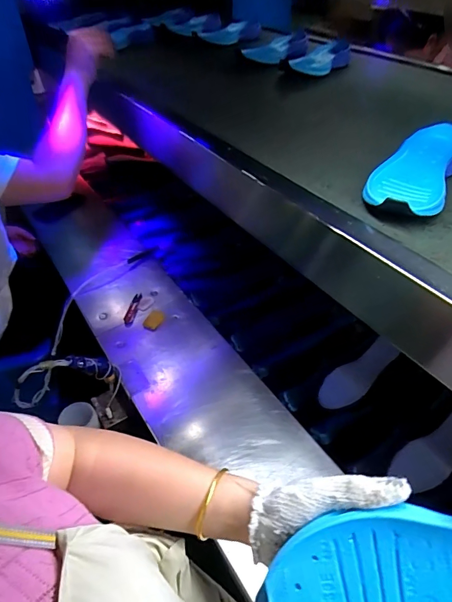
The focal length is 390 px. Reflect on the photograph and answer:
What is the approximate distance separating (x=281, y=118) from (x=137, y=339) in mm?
800

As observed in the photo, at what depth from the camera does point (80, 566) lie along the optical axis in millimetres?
223

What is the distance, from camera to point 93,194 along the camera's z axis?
150.5 centimetres

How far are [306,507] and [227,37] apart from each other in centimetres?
150.6

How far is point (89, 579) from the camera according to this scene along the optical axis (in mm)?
219

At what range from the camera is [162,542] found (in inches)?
13.85

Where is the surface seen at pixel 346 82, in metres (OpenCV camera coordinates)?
(0.329, -0.596, 1.076)

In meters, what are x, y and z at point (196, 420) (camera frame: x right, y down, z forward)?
(-0.058, 0.232, 0.760)

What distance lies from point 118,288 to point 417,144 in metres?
0.781

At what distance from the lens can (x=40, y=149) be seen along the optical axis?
90.4 cm

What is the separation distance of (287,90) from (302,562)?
1.133 meters

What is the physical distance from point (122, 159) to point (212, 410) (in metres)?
1.231

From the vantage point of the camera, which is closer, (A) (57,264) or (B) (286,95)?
(B) (286,95)

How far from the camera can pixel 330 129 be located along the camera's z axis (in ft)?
3.916

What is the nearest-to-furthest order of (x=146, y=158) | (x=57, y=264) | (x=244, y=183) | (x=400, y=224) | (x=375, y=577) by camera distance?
(x=375, y=577), (x=400, y=224), (x=244, y=183), (x=57, y=264), (x=146, y=158)

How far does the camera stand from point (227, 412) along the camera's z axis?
30.34 inches

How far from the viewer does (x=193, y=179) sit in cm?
90.6

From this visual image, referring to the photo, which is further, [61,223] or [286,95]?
[61,223]

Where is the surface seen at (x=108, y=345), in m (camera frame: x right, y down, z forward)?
(-0.267, 0.102, 0.900)

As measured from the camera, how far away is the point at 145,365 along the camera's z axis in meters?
0.860

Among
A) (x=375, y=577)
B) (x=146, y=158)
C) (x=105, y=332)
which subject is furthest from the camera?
(x=146, y=158)

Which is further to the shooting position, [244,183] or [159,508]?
[244,183]

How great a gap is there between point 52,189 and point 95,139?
3.555ft
